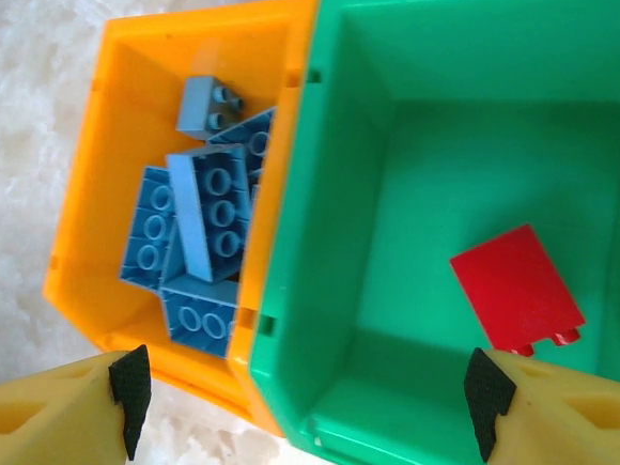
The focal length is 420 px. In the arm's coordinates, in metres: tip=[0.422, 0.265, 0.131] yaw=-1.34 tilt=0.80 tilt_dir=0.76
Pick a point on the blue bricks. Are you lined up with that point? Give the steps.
Blue bricks: pixel (201, 235)
Where the gripper would land if lowered straight down: (419, 336)
Error right in the picture: about -0.087 m
Error up in the picture: about 0.047 m
Picture right, in the arm's axes = (cos(yaw), sin(yaw)) = (cos(-1.34), sin(-1.34)) = (0.229, -0.973)
Picture up, in the arm's axes = (-sin(yaw), cos(yaw)) = (0.973, 0.229)
Move = error right * picture right + error up * picture up = -0.087 * (0.229, -0.973) + 0.047 * (0.973, 0.229) = (0.026, 0.095) m
Goal = tip + move = (0.422, 0.265) + (0.026, 0.095) = (0.448, 0.360) m
Length of the move = sqrt(0.026^2 + 0.095^2) = 0.098 m
Lined up (within 0.02 m)? 0.098 >= 0.02, so no
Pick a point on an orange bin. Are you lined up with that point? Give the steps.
Orange bin: pixel (90, 219)
Where the gripper would land if lowered straight down: (419, 336)
Error right in the picture: about -0.142 m
Error up in the picture: about 0.057 m
Picture right, in the arm's axes = (cos(yaw), sin(yaw)) = (cos(-1.34), sin(-1.34)) = (0.229, -0.973)
Picture up, in the arm's axes = (-sin(yaw), cos(yaw)) = (0.973, 0.229)
Move = error right * picture right + error up * picture up = -0.142 * (0.229, -0.973) + 0.057 * (0.973, 0.229) = (0.023, 0.151) m
Goal = tip + move = (0.422, 0.265) + (0.023, 0.151) = (0.445, 0.416) m
Length of the move = sqrt(0.023^2 + 0.151^2) = 0.153 m
Lined up (within 0.02 m)? 0.153 >= 0.02, so no
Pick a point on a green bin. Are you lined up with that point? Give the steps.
Green bin: pixel (389, 17)
Where the gripper would land if lowered straight down: (419, 336)
Error right in the picture: about 0.012 m (as if seen from straight overhead; perspective puts the point's pixel left of the landing spot)
Error up in the picture: about 0.114 m
Picture right, in the arm's axes = (cos(yaw), sin(yaw)) = (cos(-1.34), sin(-1.34)) = (0.229, -0.973)
Picture up, in the arm's axes = (-sin(yaw), cos(yaw)) = (0.973, 0.229)
Move = error right * picture right + error up * picture up = 0.012 * (0.229, -0.973) + 0.114 * (0.973, 0.229) = (0.114, 0.014) m
Goal = tip + move = (0.422, 0.265) + (0.114, 0.014) = (0.536, 0.279) m
Length of the move = sqrt(0.114^2 + 0.014^2) = 0.115 m
Lined up (within 0.02 m)? 0.115 >= 0.02, so no
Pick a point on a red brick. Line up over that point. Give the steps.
Red brick: pixel (515, 287)
Where the gripper would land if lowered straight down: (419, 336)
Error right in the picture: about 0.043 m
Error up in the picture: about 0.020 m
Picture right, in the arm's axes = (cos(yaw), sin(yaw)) = (cos(-1.34), sin(-1.34)) = (0.229, -0.973)
Picture up, in the arm's axes = (-sin(yaw), cos(yaw)) = (0.973, 0.229)
Move = error right * picture right + error up * picture up = 0.043 * (0.229, -0.973) + 0.020 * (0.973, 0.229) = (0.029, -0.037) m
Goal = tip + move = (0.422, 0.265) + (0.029, -0.037) = (0.451, 0.228) m
Length of the move = sqrt(0.029^2 + (-0.037)^2) = 0.047 m
Already lined up (within 0.02 m)? 0.047 >= 0.02, so no
